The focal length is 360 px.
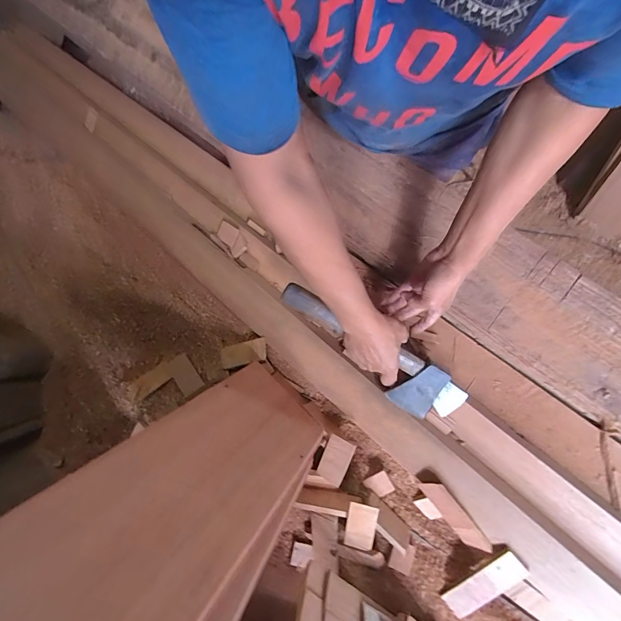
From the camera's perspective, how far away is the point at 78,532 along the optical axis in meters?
0.333

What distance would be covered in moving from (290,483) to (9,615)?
0.343m

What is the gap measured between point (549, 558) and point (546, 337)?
359mm

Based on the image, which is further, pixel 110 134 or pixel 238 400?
pixel 110 134

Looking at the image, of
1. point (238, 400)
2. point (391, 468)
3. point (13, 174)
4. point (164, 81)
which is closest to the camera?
point (238, 400)

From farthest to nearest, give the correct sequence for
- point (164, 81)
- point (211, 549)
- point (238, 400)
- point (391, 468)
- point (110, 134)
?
1. point (110, 134)
2. point (164, 81)
3. point (391, 468)
4. point (238, 400)
5. point (211, 549)

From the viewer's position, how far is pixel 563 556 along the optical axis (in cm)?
57.0

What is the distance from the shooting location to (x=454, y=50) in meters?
0.271

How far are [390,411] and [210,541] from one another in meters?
0.370

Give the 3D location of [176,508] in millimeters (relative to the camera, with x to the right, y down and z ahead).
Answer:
(-151, 224, 405)

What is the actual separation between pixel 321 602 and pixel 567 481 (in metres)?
0.432

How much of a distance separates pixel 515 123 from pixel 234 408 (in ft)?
1.813

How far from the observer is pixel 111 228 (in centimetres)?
90.3

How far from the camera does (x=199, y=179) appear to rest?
2.912 ft

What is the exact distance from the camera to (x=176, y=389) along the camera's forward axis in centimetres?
77.0

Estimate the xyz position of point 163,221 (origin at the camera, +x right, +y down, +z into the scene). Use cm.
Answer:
(-35.7, -21.6, 86.8)

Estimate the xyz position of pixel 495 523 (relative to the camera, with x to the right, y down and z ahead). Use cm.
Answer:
(31.6, 36.4, 61.2)

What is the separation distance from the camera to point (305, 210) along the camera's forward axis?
41.0cm

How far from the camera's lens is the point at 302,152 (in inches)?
15.12

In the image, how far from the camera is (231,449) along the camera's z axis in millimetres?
509

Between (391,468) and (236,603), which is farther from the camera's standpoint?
(391,468)

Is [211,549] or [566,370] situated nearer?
[211,549]

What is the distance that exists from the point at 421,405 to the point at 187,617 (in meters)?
0.442
